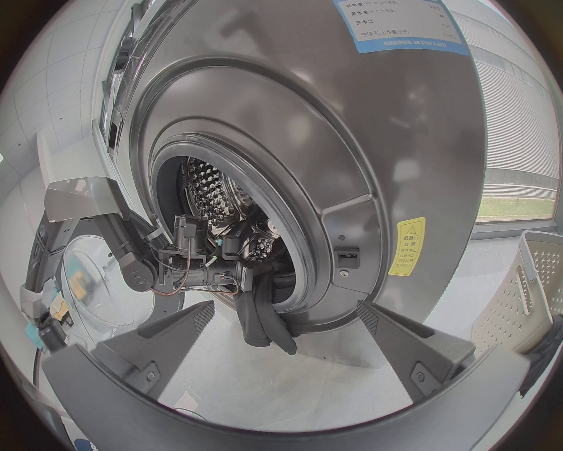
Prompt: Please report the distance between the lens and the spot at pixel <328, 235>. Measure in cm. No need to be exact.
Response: 13 cm.

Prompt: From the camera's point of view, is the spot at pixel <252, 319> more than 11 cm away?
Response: Yes.

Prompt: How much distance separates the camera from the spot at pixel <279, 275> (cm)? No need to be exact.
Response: 31 cm.

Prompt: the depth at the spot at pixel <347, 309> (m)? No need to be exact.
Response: 0.17 m.

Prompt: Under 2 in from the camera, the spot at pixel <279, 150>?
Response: No.

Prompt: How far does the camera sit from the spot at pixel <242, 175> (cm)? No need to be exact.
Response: 12 cm.

